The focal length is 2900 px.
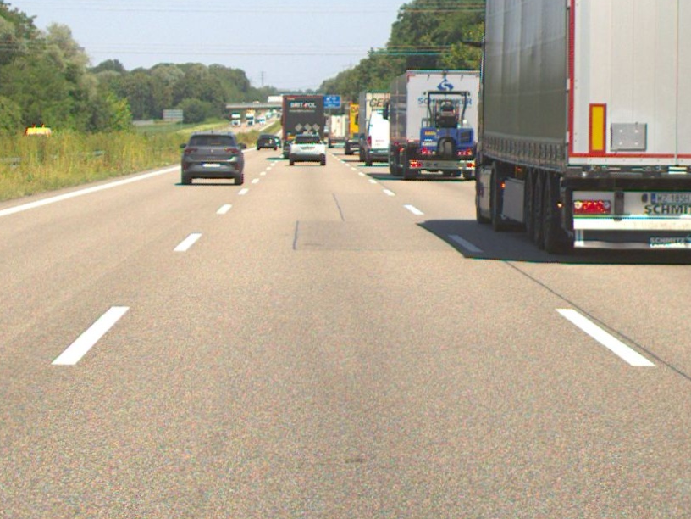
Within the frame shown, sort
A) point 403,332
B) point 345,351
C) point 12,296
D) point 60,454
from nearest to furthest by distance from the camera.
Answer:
point 60,454 → point 345,351 → point 403,332 → point 12,296

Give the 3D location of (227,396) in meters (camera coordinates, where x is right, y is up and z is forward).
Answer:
(-0.67, -0.77, 16.57)

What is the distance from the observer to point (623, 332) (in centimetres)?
2172

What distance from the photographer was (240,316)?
2350 cm

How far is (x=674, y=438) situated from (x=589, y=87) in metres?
17.7

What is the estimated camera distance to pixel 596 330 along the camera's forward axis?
21.9m

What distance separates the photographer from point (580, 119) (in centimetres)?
3453

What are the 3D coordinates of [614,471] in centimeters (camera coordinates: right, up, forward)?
(120, -94, 1304)

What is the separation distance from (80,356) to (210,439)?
16.6ft

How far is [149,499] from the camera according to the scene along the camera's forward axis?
12.0 m

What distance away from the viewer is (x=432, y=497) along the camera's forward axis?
12126 millimetres

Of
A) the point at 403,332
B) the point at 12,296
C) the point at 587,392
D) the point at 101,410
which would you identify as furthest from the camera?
the point at 12,296

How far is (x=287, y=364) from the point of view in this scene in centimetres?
1875

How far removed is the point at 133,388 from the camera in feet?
55.6

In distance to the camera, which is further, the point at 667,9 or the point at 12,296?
the point at 667,9

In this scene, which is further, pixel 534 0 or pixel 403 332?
pixel 534 0

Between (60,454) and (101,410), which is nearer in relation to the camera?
(60,454)

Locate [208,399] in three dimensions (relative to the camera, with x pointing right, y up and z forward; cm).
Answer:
(-77, -78, 1636)

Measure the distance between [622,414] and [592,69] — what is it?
16577 mm

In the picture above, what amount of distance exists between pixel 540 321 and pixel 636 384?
536 centimetres

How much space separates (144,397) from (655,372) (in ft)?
11.7

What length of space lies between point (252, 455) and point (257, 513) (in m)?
2.04

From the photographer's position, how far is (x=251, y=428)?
14.8 meters
